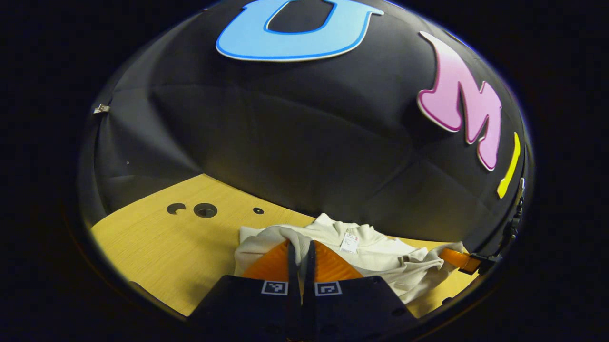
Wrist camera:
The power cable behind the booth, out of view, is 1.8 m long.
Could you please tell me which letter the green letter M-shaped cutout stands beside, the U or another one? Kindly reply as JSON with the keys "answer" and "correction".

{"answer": "U", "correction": "The M-shaped cutout is pink, not green."}

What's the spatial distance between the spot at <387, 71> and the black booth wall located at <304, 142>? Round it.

Close to 19 centimeters.

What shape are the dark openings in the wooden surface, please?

Round

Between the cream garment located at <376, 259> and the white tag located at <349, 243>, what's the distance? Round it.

I get 7 centimeters.

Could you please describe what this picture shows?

A wide-angle view shows a gripper with orange and black fingers at a crumpled off-white cloth item on a wooden surface, with a black backdrop bearing colourful letters behind it.

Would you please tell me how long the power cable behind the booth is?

The power cable behind the booth is 1.8 m long.

